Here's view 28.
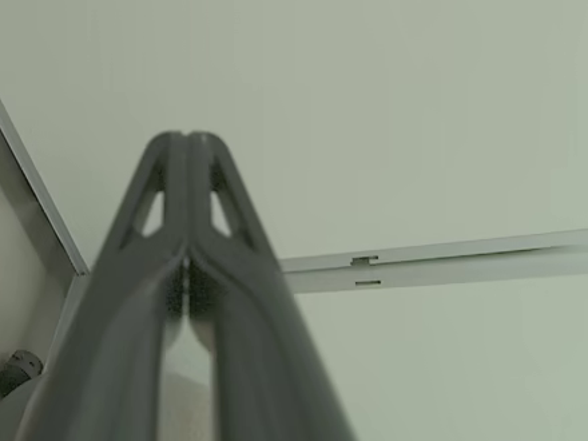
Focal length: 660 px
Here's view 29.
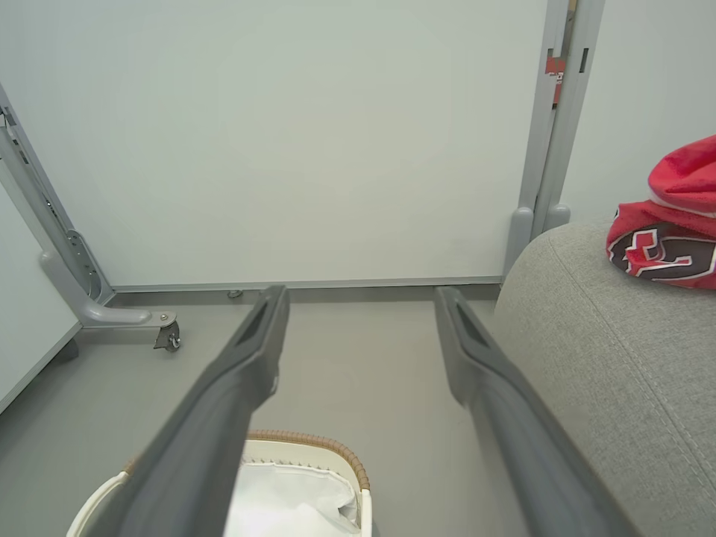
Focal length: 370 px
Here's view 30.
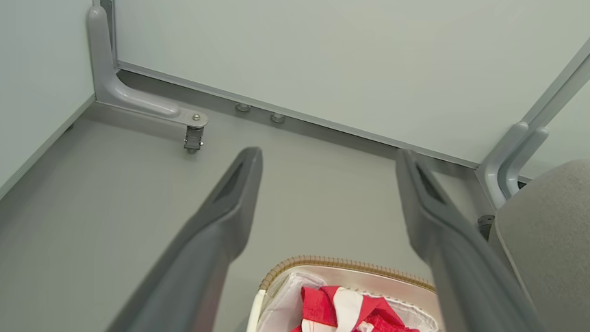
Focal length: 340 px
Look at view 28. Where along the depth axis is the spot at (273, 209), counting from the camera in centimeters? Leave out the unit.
92.1
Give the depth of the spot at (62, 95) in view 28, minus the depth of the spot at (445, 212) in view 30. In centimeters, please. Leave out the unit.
71.0
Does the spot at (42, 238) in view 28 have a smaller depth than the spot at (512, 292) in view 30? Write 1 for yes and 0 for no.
0
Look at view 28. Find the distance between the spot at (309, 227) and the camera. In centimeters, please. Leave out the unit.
95.8
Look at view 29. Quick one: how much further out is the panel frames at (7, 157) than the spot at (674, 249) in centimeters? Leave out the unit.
38.9
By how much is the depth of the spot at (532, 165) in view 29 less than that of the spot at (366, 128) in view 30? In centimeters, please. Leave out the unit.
15.7
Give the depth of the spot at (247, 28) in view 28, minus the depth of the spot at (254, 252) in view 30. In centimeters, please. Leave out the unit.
11.0
